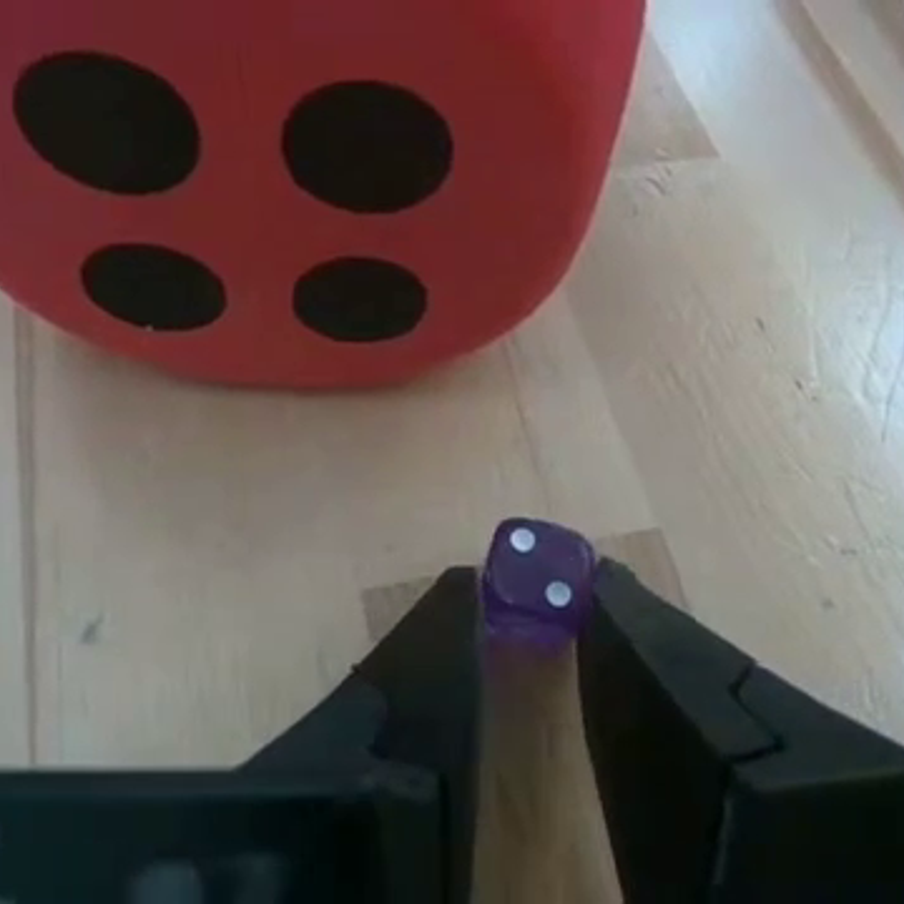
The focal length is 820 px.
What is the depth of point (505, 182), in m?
0.09
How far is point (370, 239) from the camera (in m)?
0.09
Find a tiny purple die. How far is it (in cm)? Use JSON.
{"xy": [533, 576], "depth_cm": 10.2}
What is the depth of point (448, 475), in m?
0.12
